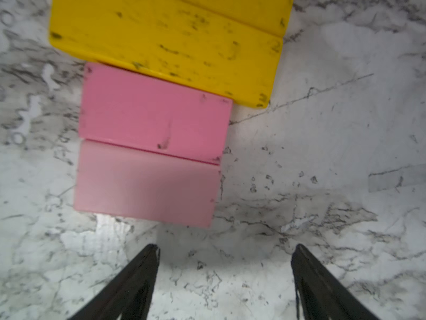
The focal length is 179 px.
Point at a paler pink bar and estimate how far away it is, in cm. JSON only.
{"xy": [146, 186], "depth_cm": 8.0}
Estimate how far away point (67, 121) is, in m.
0.085
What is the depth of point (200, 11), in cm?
7.2
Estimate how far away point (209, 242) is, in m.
0.104
